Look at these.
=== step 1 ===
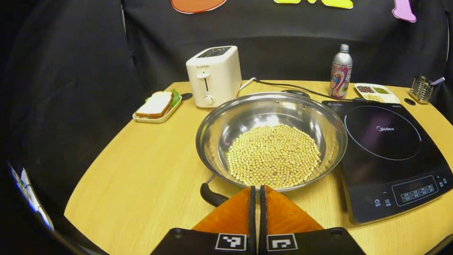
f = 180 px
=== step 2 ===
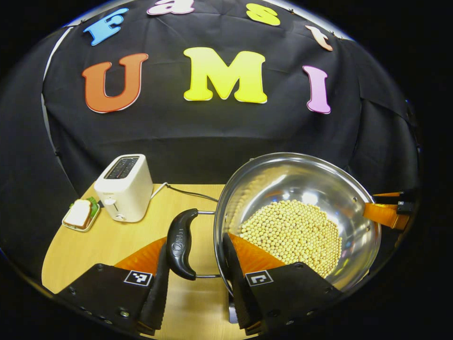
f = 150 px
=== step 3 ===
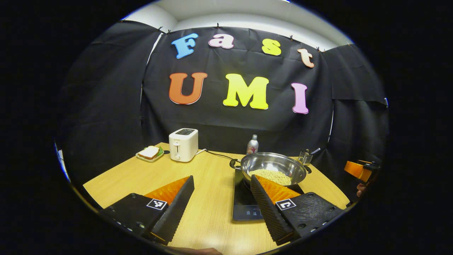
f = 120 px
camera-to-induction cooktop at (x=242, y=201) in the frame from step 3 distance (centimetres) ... 26.9
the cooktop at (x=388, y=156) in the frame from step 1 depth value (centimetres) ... 19.4
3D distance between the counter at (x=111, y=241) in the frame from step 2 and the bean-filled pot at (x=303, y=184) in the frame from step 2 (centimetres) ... 49.1
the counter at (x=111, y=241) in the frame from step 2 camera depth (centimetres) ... 28.0
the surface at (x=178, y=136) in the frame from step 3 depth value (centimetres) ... 52.5
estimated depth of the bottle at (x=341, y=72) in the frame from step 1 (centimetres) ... 37.9
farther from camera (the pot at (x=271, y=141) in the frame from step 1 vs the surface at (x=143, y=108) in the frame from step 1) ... surface at (x=143, y=108) in the frame from step 1
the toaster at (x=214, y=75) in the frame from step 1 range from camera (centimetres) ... 42.1
